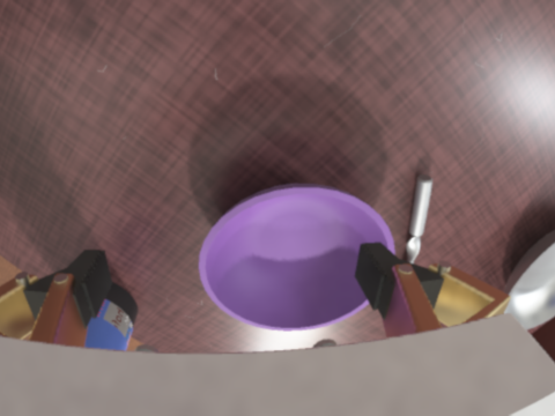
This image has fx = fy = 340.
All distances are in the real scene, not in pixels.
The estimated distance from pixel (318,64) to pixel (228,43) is 3.7 centimeters.
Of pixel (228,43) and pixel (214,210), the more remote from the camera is pixel (214,210).
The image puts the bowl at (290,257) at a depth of 17.7 centimeters.
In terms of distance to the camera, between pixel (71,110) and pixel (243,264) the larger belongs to pixel (243,264).
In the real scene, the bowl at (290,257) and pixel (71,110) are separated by 13.3 centimeters, point to point.
